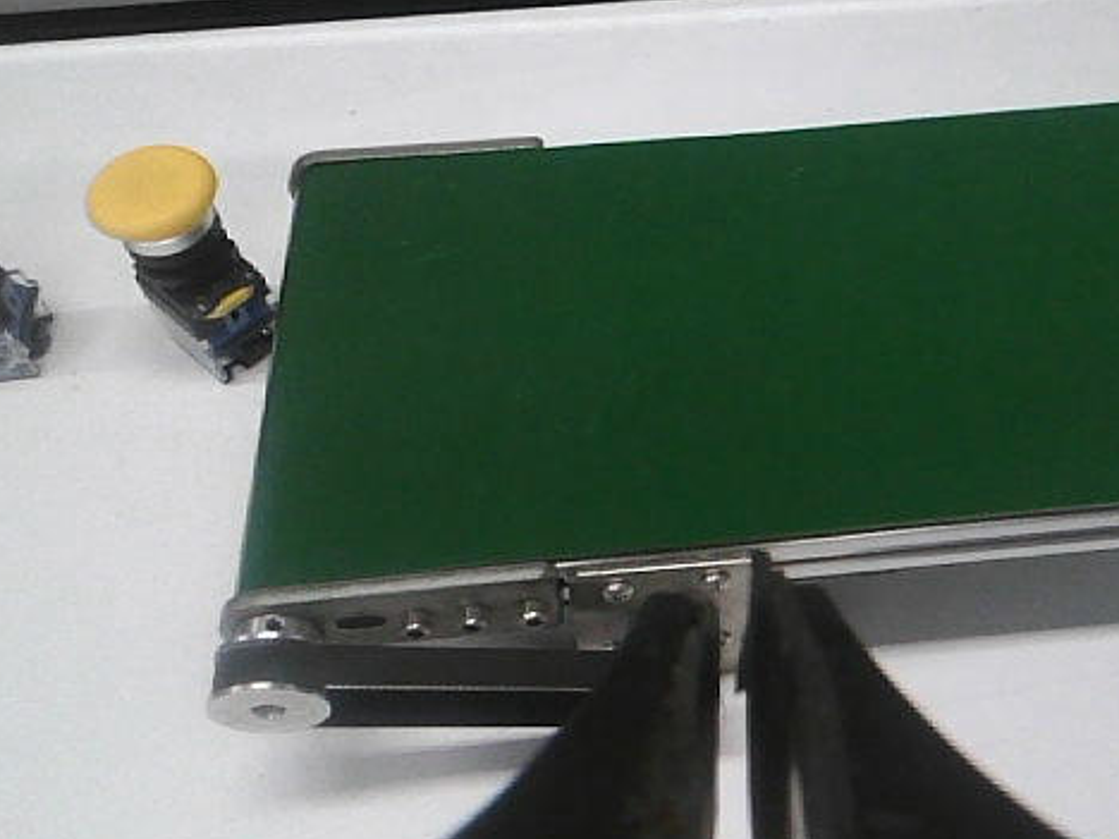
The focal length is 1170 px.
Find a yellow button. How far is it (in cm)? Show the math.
Pixel: (156, 194)
Opposite edges: (89, 194), (213, 194)
Size in pixels = 213 - 89 = 124 px
Physical size ~ 3.6 cm
Depth = focal length * physical size / size in pixels = 1170 * 3.6 / 124 = 34.0 cm
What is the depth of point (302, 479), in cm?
30.7
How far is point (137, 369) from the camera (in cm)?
41.3
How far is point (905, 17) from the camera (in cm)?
52.6
